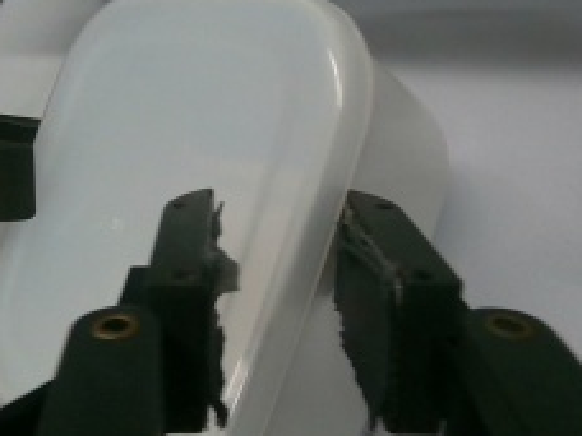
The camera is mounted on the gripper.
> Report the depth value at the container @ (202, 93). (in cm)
Its depth is about 13.2 centimeters.
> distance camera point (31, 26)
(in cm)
Roughly 38.6 centimeters.
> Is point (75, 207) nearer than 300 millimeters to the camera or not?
yes
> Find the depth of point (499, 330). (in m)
Estimated at 0.072 meters.
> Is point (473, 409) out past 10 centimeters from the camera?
no
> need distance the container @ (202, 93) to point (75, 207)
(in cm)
Approximately 5.7 centimeters.
